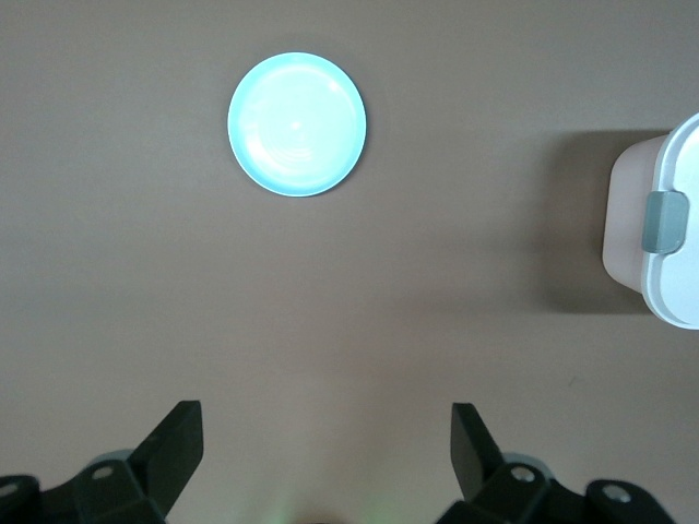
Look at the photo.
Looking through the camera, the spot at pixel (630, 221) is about 20.1 inches away.
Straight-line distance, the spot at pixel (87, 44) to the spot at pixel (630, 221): 29.2 inches.
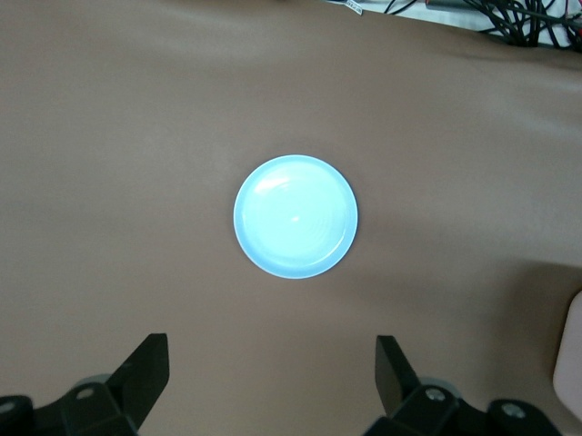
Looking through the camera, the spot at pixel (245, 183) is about 20.8 inches away.
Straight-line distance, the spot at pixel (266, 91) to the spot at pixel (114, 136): 10.0 inches.
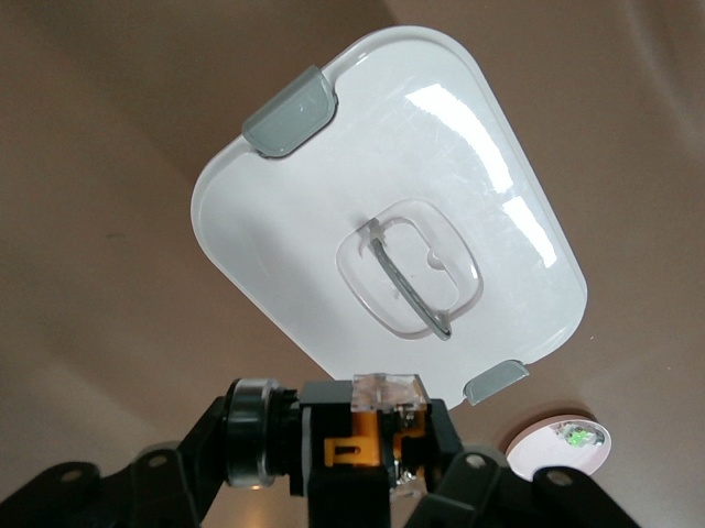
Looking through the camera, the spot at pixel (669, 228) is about 21.0 inches away.
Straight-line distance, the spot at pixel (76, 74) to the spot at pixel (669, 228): 26.7 inches.
